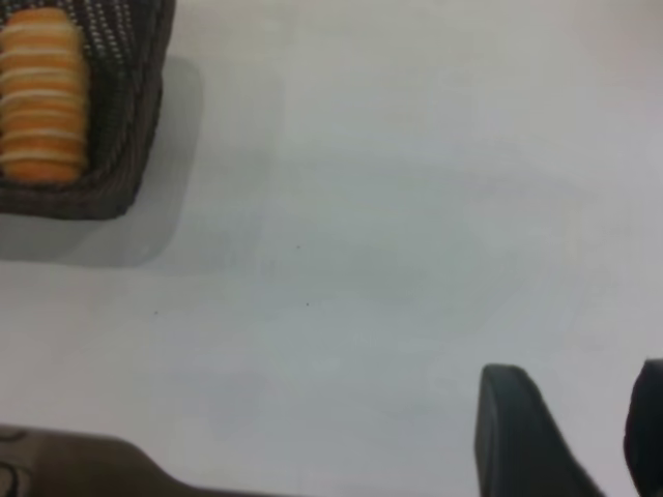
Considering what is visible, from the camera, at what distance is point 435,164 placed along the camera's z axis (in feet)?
1.639

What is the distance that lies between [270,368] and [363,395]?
6.5 centimetres

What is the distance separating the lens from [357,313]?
1.460 ft

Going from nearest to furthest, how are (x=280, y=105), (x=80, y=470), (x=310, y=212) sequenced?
(x=80, y=470), (x=310, y=212), (x=280, y=105)

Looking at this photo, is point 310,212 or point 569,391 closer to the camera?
point 569,391

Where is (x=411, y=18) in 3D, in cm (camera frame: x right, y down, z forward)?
(7.7, -21.1, 56.6)

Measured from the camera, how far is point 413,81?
0.535m

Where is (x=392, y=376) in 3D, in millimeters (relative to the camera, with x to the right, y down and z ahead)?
(45, 83, 426)

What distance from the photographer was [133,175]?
16.77 inches

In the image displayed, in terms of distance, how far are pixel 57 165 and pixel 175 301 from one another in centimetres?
12.3

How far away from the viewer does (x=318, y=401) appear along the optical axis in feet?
1.374

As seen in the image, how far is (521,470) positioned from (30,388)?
0.406 metres

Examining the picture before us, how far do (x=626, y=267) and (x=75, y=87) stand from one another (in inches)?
16.54

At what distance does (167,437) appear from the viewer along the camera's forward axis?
408mm

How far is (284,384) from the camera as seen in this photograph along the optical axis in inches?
16.65

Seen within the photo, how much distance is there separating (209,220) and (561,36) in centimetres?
34.7

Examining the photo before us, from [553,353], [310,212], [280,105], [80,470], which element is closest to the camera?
[80,470]

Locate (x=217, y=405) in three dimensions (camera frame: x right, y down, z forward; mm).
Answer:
(-72, 100, 417)

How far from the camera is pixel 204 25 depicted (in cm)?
56.0

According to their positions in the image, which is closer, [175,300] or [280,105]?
[175,300]

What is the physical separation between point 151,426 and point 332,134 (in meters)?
0.260

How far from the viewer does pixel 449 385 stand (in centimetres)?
42.4

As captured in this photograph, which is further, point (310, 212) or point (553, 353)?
point (310, 212)
